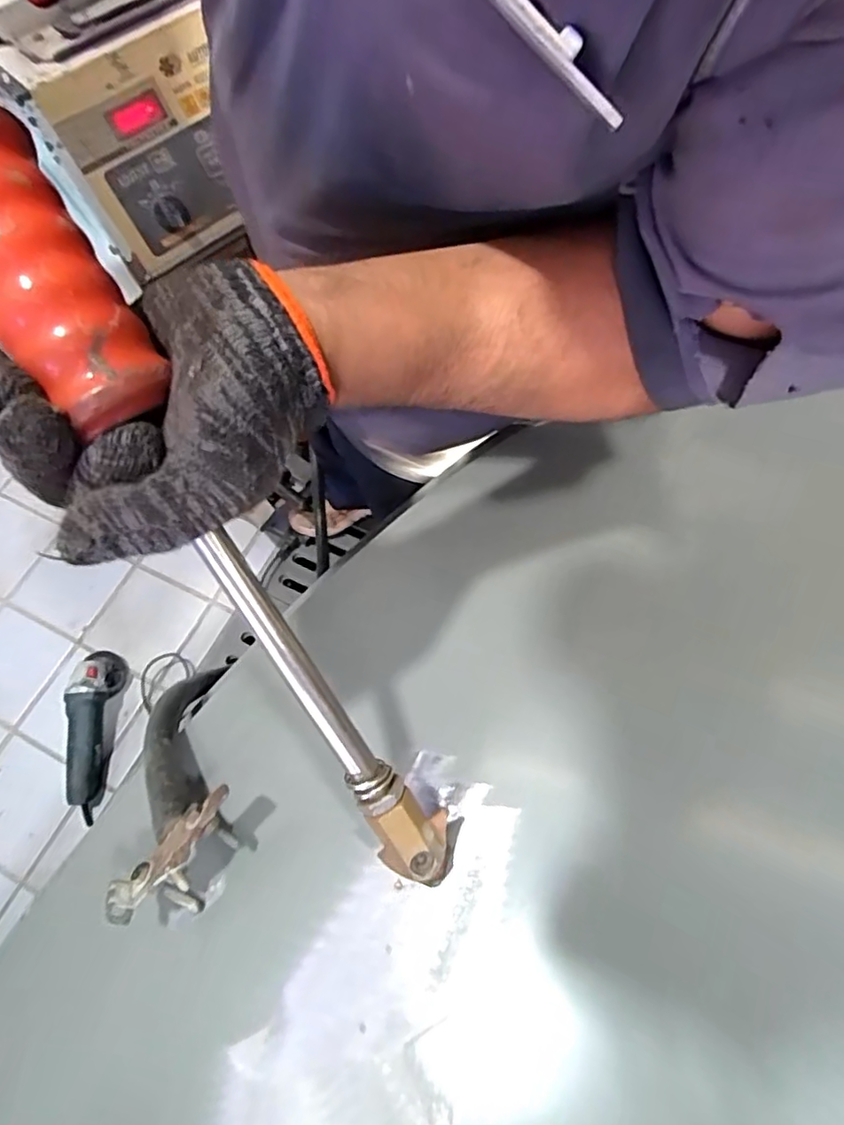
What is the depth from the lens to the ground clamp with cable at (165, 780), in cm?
38.1
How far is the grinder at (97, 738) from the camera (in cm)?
123.8
